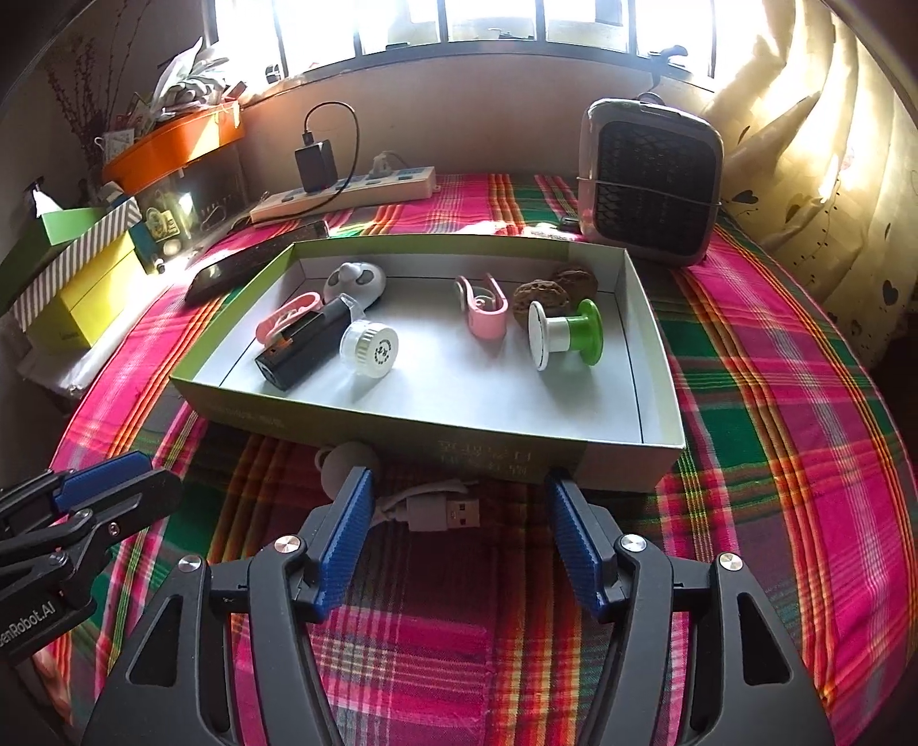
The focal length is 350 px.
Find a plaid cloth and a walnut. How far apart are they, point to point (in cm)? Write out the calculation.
Plaid cloth: pixel (457, 638), depth ≈ 9.8 cm
Walnut: pixel (549, 294), depth ≈ 17.7 cm
Difference in the image plane ≈ 14.3 cm
Depth difference = 17.7 − 9.8 = 7.9 cm
Distance = √(difference in the image plane² + depth difference²) = √(14.3² + 7.9²) = 16.3 cm
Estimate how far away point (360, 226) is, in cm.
32.6
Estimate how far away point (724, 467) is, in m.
0.129
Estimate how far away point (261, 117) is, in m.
0.411
